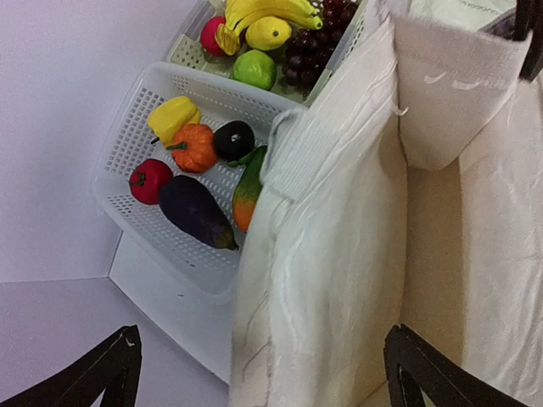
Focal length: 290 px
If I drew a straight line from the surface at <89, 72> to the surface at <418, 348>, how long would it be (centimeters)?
51.6 centimeters
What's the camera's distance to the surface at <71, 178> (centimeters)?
43.3 centimeters
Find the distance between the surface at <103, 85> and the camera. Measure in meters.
0.413 meters
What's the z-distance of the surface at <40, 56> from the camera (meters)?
0.296 meters
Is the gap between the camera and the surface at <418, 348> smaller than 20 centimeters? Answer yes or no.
yes
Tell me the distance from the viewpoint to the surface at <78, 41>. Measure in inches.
13.2 inches
